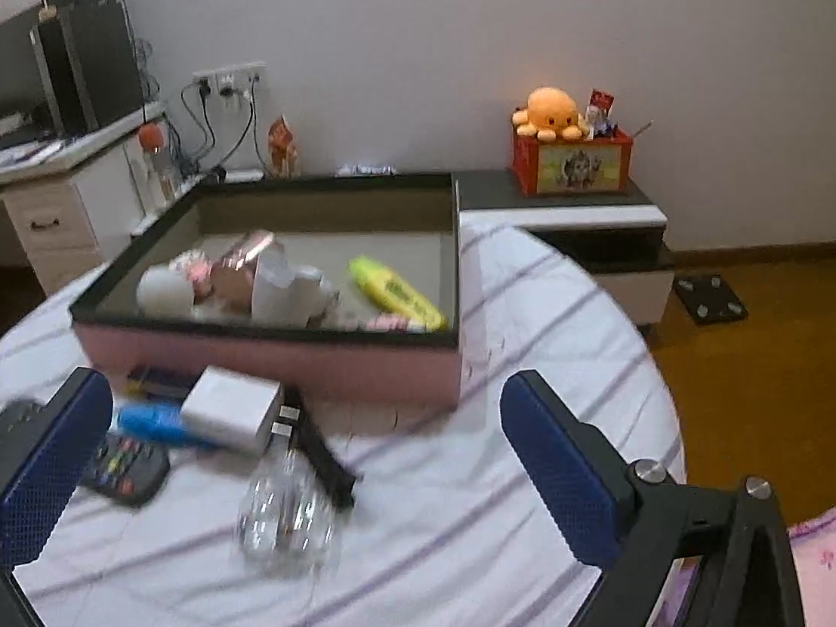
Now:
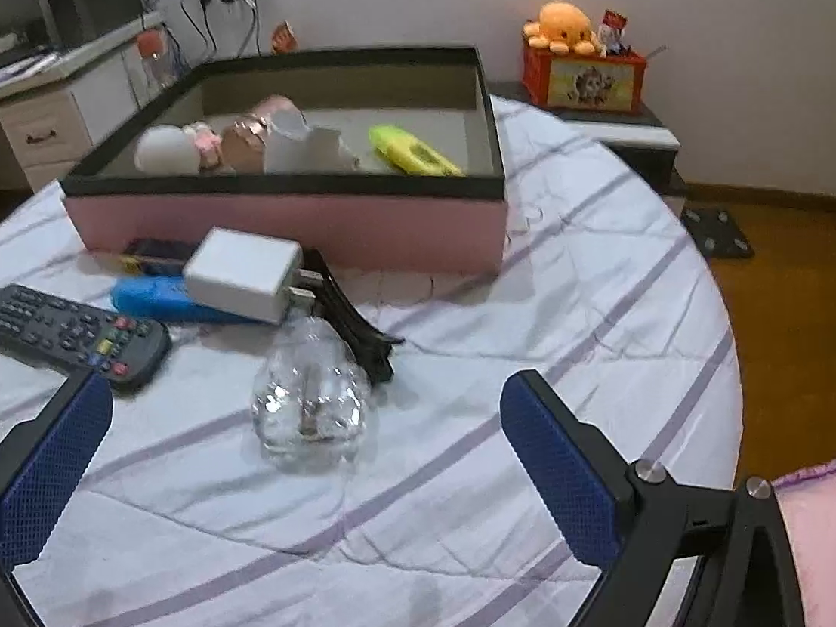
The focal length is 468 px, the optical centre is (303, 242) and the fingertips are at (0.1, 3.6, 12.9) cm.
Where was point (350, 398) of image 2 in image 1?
[319, 519]
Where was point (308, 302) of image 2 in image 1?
[286, 437]
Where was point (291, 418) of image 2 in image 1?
[270, 532]
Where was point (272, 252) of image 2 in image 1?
[256, 396]
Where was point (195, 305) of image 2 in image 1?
[190, 436]
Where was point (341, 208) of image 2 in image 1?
[317, 353]
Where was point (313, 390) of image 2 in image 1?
[288, 512]
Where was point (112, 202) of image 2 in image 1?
[116, 334]
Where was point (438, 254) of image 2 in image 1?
[402, 391]
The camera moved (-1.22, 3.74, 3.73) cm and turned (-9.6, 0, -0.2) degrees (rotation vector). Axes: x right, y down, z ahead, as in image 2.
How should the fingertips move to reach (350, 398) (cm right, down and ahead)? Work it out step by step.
Match in image 1: (319, 519)
Lens distortion: noticeable, but triangulation still works here
Corrected for the turn = (319, 519) rotated by (9.6, 0, 0.2) degrees = (317, 422)
Parallax in x = 317 − 350 = -33 px
Pixels from centre = 317 − 303 = 14 px
Depth = (focal length × move right − pixels from centre × move ahead) ÷ parallax = (468 × (-1.22) − 14 × 3.73) ÷ (-33) = (-570.96 − 52.22) ÷ (-33) = -623.18 ÷ (-33) = 18.9 cm
Right of the camera ≈ 2.0 cm
Down from the camera ≈ 6.6 cm
Offset = (right, down, depth) − fingertips = (2.0, 6.6, 18.9) − (0.1, 3.6, 12.9) = (1.9, 3.0, 6.0) cm
Would closing now pinch that exact spot? no
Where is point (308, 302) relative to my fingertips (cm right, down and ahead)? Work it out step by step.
Match in image 1: (286, 437)
Lens distortion: too large to triangulate
Estimated depth ≈ 22.6 cm
Right of the camera = (x − centre x) × depth ÷ focal length = (308 − 303) × 22.6 ÷ 468 = 0.2 cm
Down from the camera = (y − centre y) × depth ÷ focal length = (302 − 242) × 22.6 ÷ 468 = 2.9 cm
Offset = (right, down, depth) − fingertips = (0.2, 2.9, 22.6) − (0.1, 3.6, 12.9) = (0.1, -0.7, 9.7) cm
Would closing now pinch that exact spot? no
